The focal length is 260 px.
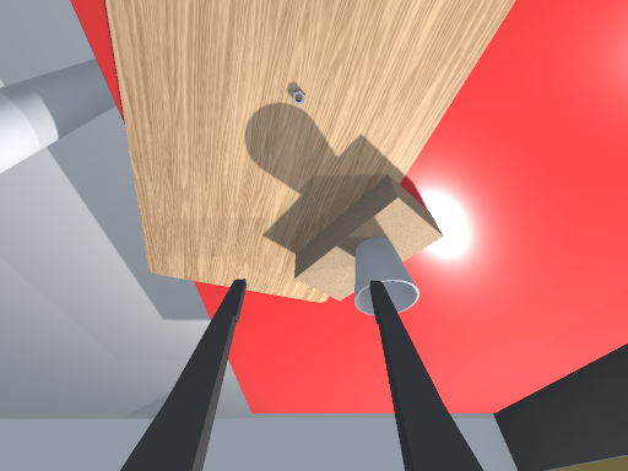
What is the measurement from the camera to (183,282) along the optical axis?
160.4cm

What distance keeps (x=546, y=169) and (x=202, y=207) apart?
1.622ft

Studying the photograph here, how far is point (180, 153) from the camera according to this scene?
33.9 centimetres

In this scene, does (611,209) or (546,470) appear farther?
(546,470)

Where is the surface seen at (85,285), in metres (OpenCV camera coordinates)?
(-1.410, 0.306, 1.611)

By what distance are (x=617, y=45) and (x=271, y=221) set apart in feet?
1.446

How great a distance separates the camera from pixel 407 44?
263mm

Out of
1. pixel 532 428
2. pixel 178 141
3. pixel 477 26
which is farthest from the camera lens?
pixel 532 428

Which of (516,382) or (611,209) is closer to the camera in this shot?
(611,209)

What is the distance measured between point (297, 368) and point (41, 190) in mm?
1340

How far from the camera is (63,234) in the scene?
1325 mm

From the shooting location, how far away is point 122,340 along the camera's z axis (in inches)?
83.11

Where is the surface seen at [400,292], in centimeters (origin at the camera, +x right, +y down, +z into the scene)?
(11.7, 7.7, 35.5)

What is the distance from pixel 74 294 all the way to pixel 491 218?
225.6 centimetres

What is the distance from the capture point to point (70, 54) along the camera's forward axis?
2.667 ft

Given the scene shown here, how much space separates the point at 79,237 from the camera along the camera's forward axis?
4.390 feet

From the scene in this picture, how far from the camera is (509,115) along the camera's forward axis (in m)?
0.312
